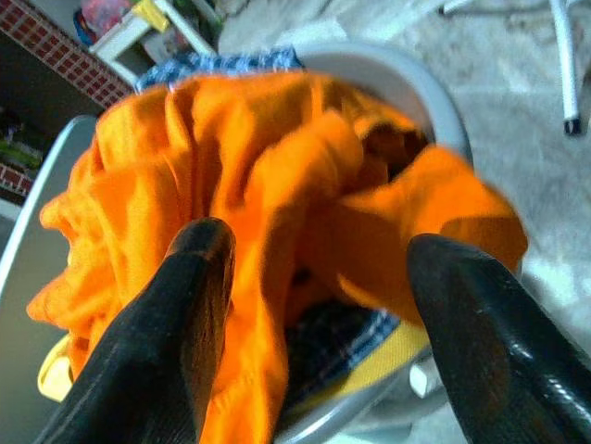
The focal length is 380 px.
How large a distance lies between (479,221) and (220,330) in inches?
3.78

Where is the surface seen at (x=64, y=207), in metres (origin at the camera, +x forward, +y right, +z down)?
(0.226, -0.140, -0.009)

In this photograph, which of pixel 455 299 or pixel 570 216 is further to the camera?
pixel 570 216

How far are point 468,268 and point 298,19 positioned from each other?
5.448ft

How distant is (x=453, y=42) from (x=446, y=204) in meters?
1.066

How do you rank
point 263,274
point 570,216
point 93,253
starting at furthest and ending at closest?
point 570,216 → point 93,253 → point 263,274

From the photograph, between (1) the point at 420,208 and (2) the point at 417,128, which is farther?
(2) the point at 417,128

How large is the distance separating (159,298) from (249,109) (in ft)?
0.478

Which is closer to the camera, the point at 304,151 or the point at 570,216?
the point at 304,151

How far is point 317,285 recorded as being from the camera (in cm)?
15.7

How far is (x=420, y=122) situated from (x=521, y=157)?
66.3cm

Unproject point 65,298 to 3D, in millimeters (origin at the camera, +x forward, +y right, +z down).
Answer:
(202, -124, 41)

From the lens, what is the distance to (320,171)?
0.443 feet

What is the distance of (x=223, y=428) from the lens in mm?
135

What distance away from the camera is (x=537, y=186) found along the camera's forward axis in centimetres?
73.7

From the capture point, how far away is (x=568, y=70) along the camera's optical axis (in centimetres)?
73.1

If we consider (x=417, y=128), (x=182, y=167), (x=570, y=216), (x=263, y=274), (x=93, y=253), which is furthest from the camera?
(x=570, y=216)

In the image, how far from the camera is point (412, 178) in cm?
14.9

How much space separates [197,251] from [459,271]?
5.3 cm

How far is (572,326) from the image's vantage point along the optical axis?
2.010 ft

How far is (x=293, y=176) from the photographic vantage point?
0.439 feet

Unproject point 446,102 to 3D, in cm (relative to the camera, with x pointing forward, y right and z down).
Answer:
(20.9, 8.5, -6.7)

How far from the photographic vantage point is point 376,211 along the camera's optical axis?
5.45 inches
